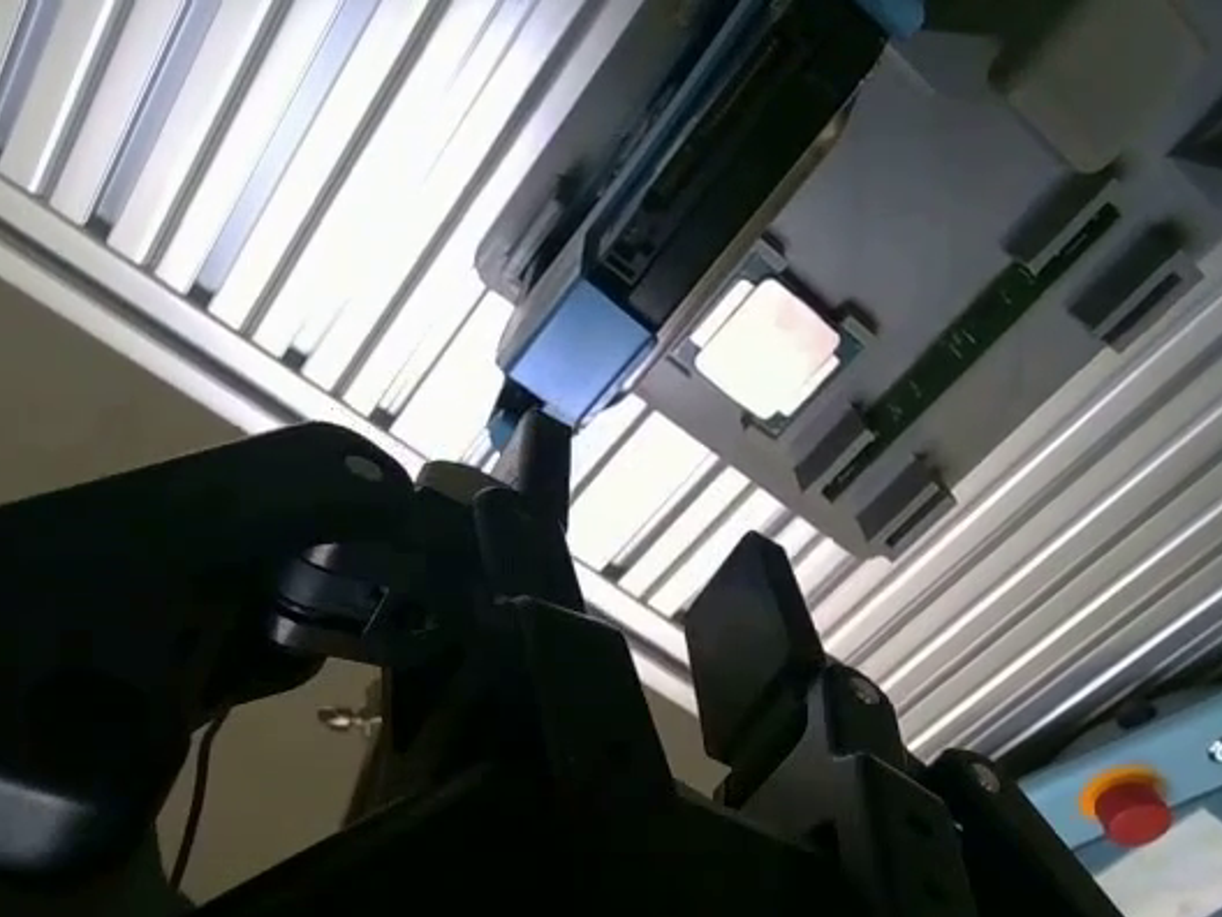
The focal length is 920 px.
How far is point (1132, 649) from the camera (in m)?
0.42
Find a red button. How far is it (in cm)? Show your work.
Location: (1132, 811)
Endpoints: (1118, 782), (1147, 840)
Size in pixels = √((1147 - 1118)² + (840 - 782)²) = 65 px
Physical size ≈ 2.7 cm
Distance = focal length × physical size / size in pixels = 920 × 2.7 / 65 = 38.2 cm
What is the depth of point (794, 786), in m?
0.11
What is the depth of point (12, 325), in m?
0.35
